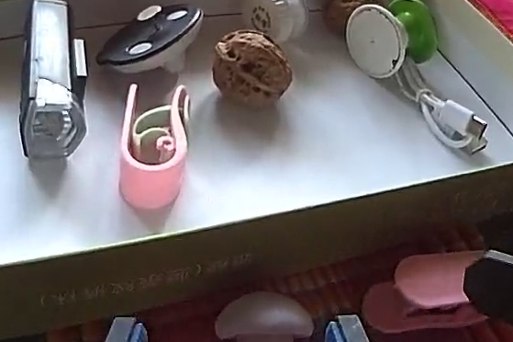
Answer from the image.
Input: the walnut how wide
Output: Approximately 0.032 m.
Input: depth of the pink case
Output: The camera is 0.153 m from the pink case.
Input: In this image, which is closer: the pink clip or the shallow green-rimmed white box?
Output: It's the shallow green-rimmed white box.
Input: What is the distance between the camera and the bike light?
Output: Close to 0.178 m.
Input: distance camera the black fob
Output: Maybe 0.216 m.
